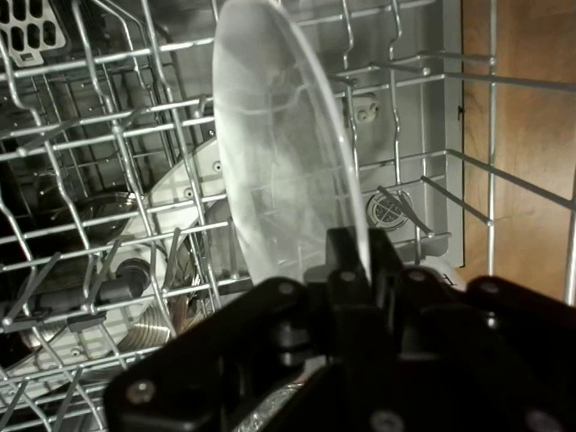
Question: Figure out whether point column 524, row 260 or point column 131, row 289 is nearer the camera.
[a] point column 524, row 260
[b] point column 131, row 289
Answer: b

Question: Tell me how far into the scene point column 77, row 218 sits, measured from the camera.
[a] 31.4 cm
[b] 19.3 cm
[c] 51.1 cm
Answer: a

Question: Depth-wise, point column 165, row 198 or point column 122, row 58: which comes first?
[a] point column 122, row 58
[b] point column 165, row 198
Answer: a

Question: From the viewpoint of this shot, is point column 161, row 215 under 51 cm away?
[a] No
[b] Yes
Answer: b

